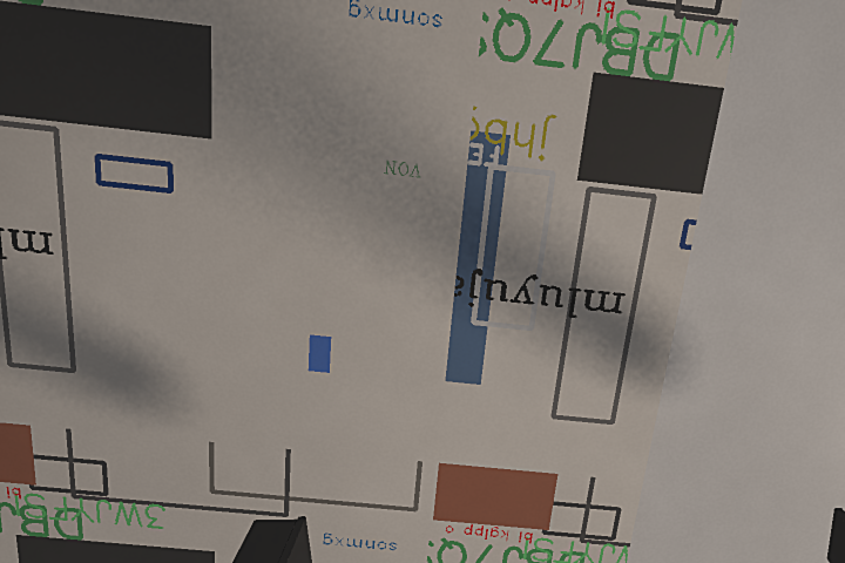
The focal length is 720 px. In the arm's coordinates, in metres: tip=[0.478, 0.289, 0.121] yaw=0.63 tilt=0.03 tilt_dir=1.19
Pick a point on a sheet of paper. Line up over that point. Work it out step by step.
Sheet of paper: pixel (343, 271)
Going straight down, the gripper lands at: (555, 461)
Error right in the image: about -0.046 m
Error up in the image: about 0.050 m
Image right, in the arm's axes = (cos(yaw), sin(yaw)) = (cos(0.63), sin(0.63)) = (0.808, 0.589)
Image up, in the arm's axes = (-sin(yaw), cos(yaw)) = (-0.589, 0.808)
Move = error right * image right + error up * image up = -0.046 * (0.808, 0.589) + 0.050 * (-0.589, 0.808) = (-0.067, 0.013) m
Target = tip + move = (0.478, 0.289) + (-0.067, 0.013) = (0.411, 0.302) m
Distance to move = sqrt((-0.067)^2 + 0.013^2) = 0.068 m
Lined up to begin with (within 0.02 m)? 0.068 >= 0.02, so no
